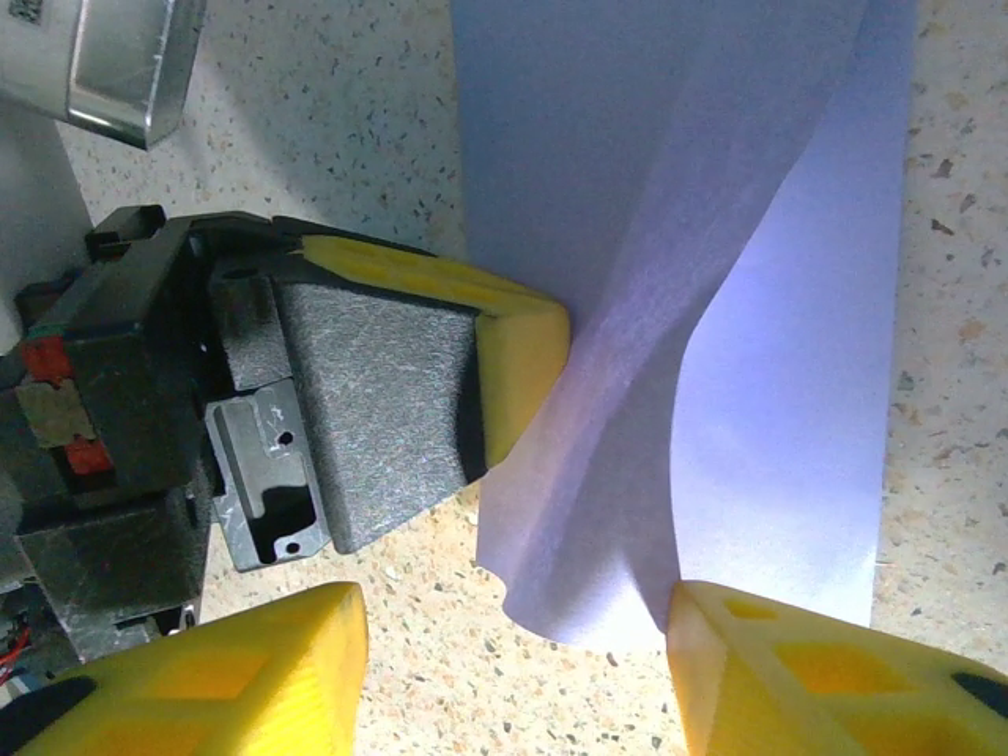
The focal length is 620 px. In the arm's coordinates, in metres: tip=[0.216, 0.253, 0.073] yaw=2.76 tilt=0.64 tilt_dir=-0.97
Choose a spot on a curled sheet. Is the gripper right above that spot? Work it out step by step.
Curled sheet: at (635, 133)
Where the gripper would land: (644, 509)
Gap right in the picture ≈ -0.005 m
Gap up in the picture ≈ 0.084 m
Picture right, in the arm's axes = (cos(yaw), sin(yaw)) = (cos(2.76), sin(2.76)) = (-0.928, 0.372)
Picture up, in the arm's axes = (-sin(yaw), cos(yaw)) = (-0.372, -0.928)
Move = gap right × picture right + gap up × picture up = -0.005 × (-0.928, 0.372) + 0.084 × (-0.372, -0.928) = (-0.027, -0.080) m
New position = tip + move = (0.216, 0.253) + (-0.027, -0.080) = (0.189, 0.173) m
Distance to move = √((-0.027)² + (-0.080)²) = 0.084 m
Lined up (within 0.02 m)? 0.084 ≥ 0.02, so no
